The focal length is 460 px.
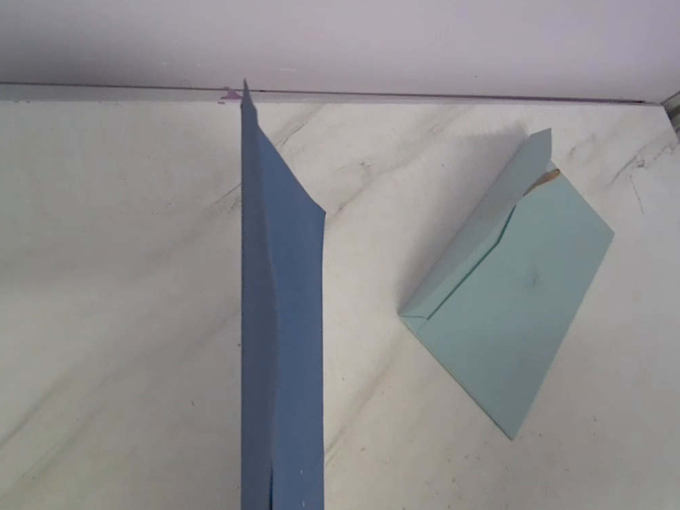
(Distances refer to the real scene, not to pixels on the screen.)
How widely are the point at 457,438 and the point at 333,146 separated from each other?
8.07 inches

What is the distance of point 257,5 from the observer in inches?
11.13

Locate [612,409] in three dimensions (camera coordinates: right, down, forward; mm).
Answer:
(202, 111, 376)

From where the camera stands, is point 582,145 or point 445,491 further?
point 582,145

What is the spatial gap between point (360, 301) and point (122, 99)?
0.653 feet

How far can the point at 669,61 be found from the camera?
51.4cm

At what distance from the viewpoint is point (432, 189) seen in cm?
37.1

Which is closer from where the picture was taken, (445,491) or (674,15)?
(445,491)

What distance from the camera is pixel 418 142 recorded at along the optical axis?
0.382m

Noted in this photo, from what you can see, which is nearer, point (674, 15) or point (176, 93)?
point (176, 93)

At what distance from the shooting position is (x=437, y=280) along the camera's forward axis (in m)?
0.337

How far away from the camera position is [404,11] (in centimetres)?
33.1

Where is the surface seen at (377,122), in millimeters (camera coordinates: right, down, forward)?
(25, -94, 370)

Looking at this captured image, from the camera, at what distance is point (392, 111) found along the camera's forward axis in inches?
15.03

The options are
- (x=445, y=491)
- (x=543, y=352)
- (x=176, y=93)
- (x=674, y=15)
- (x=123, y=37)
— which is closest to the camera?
(x=123, y=37)

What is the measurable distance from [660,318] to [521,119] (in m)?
0.200

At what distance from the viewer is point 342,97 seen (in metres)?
0.375

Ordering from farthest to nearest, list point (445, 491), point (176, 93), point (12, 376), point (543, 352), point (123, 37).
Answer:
point (543, 352)
point (176, 93)
point (445, 491)
point (123, 37)
point (12, 376)

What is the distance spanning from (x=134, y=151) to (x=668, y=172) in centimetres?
52.1

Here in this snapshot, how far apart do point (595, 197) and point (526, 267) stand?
124 mm

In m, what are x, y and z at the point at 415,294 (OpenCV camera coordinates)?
(0.049, 0.026, 0.328)

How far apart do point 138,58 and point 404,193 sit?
0.201m

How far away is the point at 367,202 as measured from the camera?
339mm
